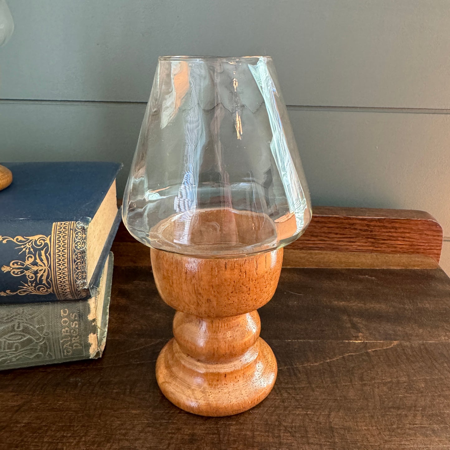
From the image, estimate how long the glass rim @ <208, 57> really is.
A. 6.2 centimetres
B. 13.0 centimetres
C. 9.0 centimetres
A.
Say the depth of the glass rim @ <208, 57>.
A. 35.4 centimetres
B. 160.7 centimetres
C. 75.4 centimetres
A.
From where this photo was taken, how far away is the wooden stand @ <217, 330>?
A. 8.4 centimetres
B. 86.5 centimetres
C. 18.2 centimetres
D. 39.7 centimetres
D.
